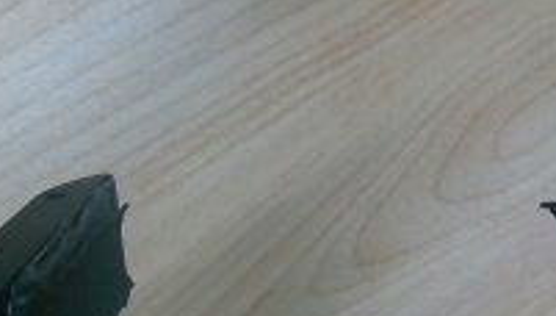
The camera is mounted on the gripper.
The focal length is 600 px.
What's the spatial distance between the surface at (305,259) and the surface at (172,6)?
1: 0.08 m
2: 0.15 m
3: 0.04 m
1
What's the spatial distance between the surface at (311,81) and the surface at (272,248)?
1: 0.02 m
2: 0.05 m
2
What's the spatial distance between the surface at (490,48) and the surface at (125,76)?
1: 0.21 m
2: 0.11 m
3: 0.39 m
2
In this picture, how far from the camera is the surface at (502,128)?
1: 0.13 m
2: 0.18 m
2
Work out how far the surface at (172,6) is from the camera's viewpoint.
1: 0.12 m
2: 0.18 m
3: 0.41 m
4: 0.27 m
2
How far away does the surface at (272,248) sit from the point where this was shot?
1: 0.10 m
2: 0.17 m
2
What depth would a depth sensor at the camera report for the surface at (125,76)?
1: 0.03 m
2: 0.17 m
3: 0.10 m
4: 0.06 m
2
